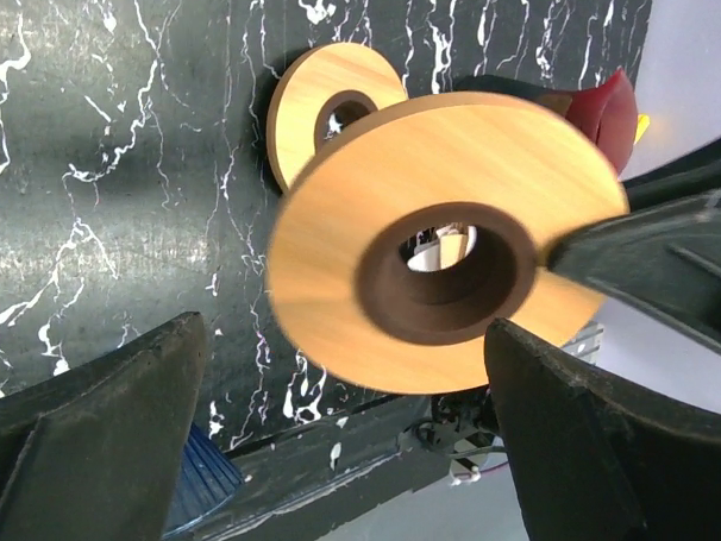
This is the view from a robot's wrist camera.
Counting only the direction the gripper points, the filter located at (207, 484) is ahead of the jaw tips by 0.006m.
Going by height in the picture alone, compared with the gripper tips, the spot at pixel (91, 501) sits lower.
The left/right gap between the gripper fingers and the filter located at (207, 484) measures 0.079m left.
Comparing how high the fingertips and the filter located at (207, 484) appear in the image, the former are higher.
